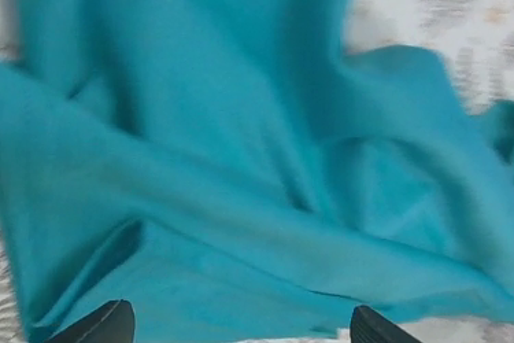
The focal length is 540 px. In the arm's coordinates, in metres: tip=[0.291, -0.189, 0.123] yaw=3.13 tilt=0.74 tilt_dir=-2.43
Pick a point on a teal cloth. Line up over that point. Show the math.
Teal cloth: pixel (187, 154)
Going straight down, the gripper lands at: (129, 232)
Error right in the picture ≈ 0.025 m
Error up in the picture ≈ 0.028 m
Picture right, in the arm's axes = (cos(yaw), sin(yaw)) = (cos(3.13), sin(3.13)) = (-1.000, 0.012)
Picture up, in the arm's axes = (-sin(yaw), cos(yaw)) = (-0.012, -1.000)
Move = error right × picture right + error up × picture up = 0.025 × (-1.000, 0.012) + 0.028 × (-0.012, -1.000) = (-0.025, -0.028) m
New position = tip + move = (0.291, -0.189) + (-0.025, -0.028) = (0.266, -0.217) m
Length of the move = √((-0.025)² + (-0.028)²) = 0.038 m
Lined up already (within 0.02 m)? 0.038 ≥ 0.02, so no
